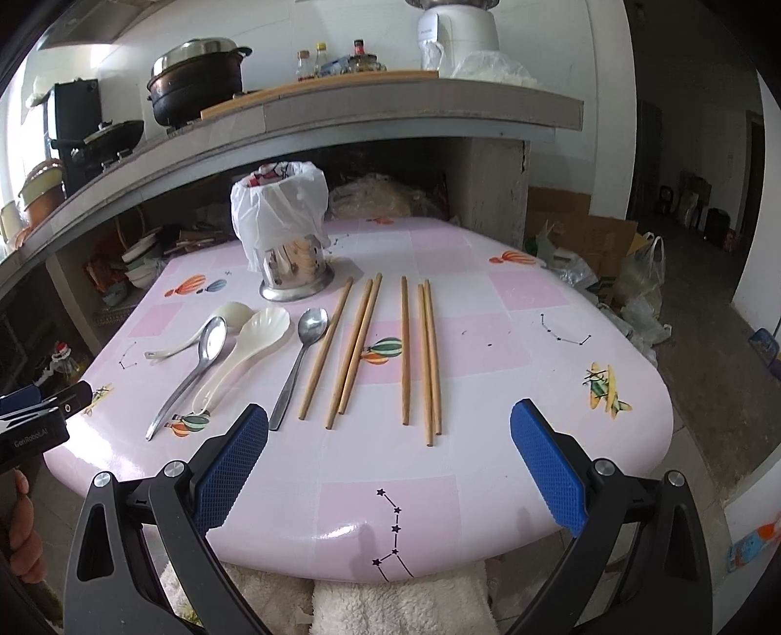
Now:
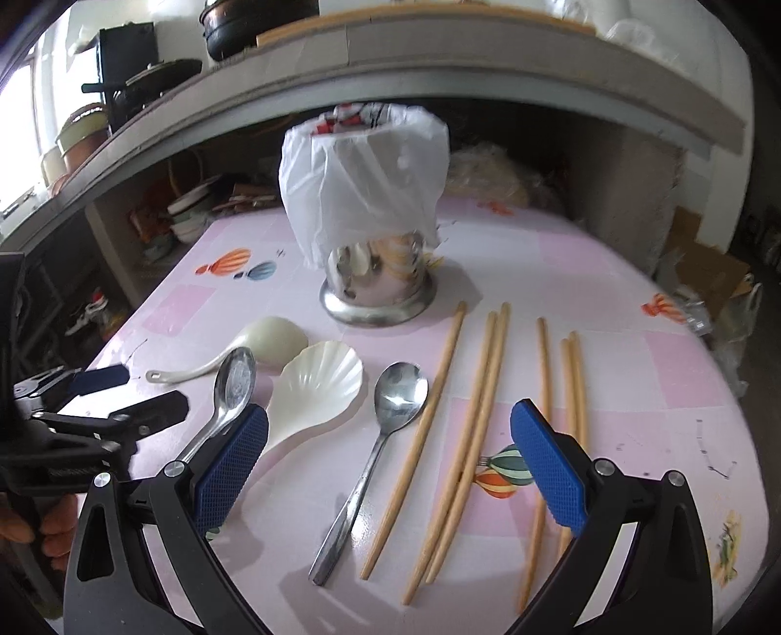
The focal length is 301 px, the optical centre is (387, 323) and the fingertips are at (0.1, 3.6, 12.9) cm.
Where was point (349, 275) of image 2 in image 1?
[277, 271]
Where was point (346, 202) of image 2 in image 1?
[271, 222]
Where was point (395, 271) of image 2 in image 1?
[306, 270]
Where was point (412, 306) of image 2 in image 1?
[318, 285]
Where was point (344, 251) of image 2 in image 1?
[272, 256]
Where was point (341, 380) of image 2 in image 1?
[278, 325]
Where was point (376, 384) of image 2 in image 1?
[298, 323]
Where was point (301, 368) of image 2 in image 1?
[253, 324]
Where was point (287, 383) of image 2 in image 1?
[245, 333]
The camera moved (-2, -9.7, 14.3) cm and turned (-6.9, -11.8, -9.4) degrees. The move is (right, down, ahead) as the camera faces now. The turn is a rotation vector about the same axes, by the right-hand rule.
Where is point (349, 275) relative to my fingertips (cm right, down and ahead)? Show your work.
Match in image 1: (277, 271)
Lens distortion: too large to triangulate
Estimated depth ≈ 24.8 cm
Right of the camera = (x − centre x) × depth ÷ focal length = (349 − 387) × 24.8 ÷ 301 = -3.1 cm
Down from the camera = (y − centre y) × depth ÷ focal length = (275 − 323) × 24.8 ÷ 301 = -4.0 cm
From the fingertips = (right, down, depth) − fingertips = (-3.1, -4.0, 24.8) − (0.1, 3.6, 12.9) = (-3.2, -7.6, 11.9) cm
Is that point where the fingertips would close? no
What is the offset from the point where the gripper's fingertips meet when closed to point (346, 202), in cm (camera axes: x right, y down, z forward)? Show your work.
Match in image 1: (271, 222)
Lens distortion: too large to triangulate
Estimated depth ≈ 18.3 cm
Right of the camera ≈ -2.6 cm
Down from the camera ≈ -7.8 cm
From the fingertips = (right, down, depth) − fingertips = (-2.6, -7.8, 18.3) − (0.1, 3.6, 12.9) = (-2.7, -11.4, 5.4) cm
Is that point where the fingertips would close? no
